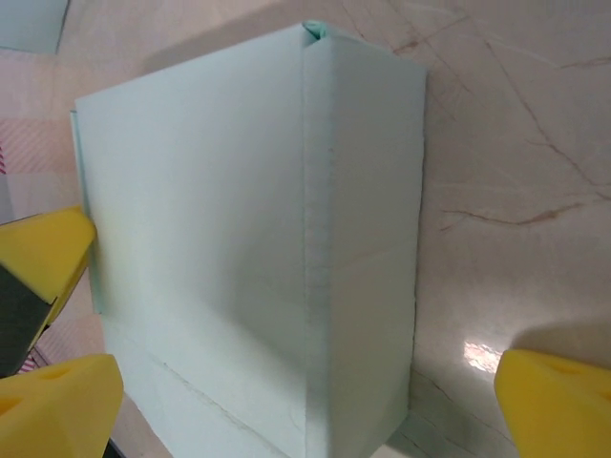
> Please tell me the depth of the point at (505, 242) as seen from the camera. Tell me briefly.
The point at (505, 242) sits 89 mm from the camera.
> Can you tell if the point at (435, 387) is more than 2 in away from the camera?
yes
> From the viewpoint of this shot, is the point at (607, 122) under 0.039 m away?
no
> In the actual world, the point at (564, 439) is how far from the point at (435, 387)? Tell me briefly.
distance from the point at (564, 439) to the point at (435, 387) is roughly 40 mm
